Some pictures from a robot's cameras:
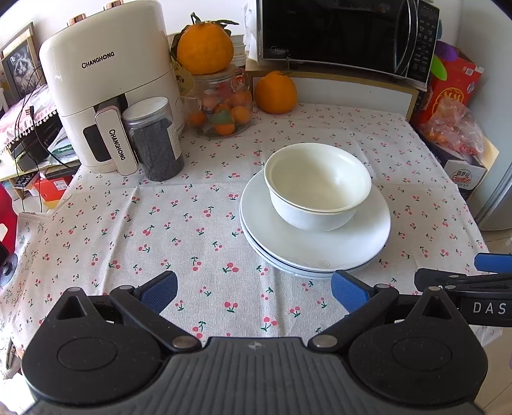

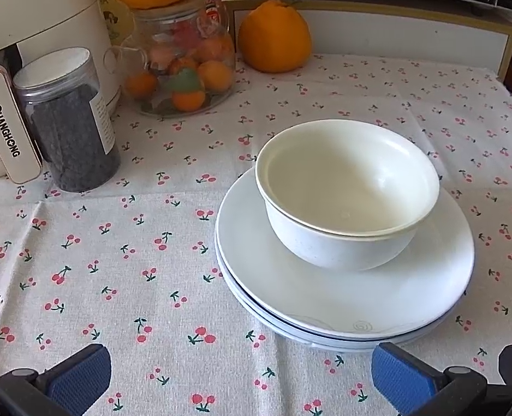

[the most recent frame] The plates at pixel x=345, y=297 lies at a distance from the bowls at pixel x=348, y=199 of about 2.8 inches.
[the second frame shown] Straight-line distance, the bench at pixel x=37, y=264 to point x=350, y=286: 9.7 inches.
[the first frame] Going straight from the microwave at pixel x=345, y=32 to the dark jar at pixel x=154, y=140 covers 18.1 inches.
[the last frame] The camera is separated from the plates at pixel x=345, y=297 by 9.6 inches.
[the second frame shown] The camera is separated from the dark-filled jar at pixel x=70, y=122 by 12.3 inches.
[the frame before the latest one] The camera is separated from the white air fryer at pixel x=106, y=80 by 10.1 inches.
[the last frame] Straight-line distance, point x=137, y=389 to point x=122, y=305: 2.6 inches.
